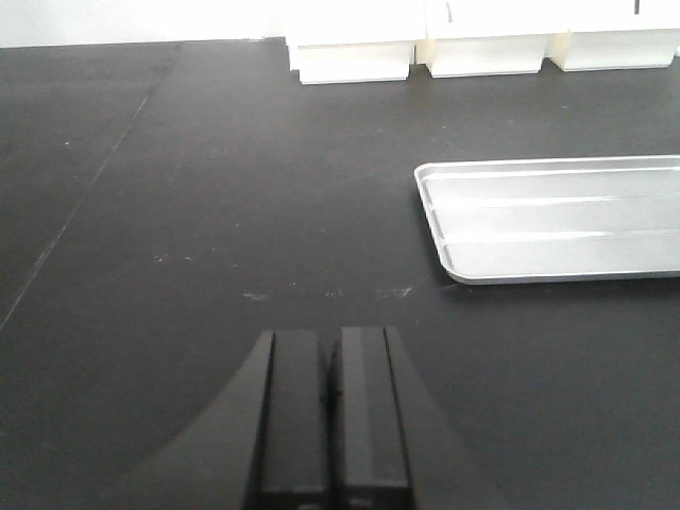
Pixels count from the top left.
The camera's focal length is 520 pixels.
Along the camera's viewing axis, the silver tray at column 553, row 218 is 38.6cm out.
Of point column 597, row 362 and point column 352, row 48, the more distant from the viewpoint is point column 352, row 48.
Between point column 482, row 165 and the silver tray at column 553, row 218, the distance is 7.8cm.
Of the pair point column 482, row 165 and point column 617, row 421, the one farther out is point column 482, row 165.
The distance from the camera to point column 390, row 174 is 45.1cm.
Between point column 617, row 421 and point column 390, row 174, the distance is 25.7cm.
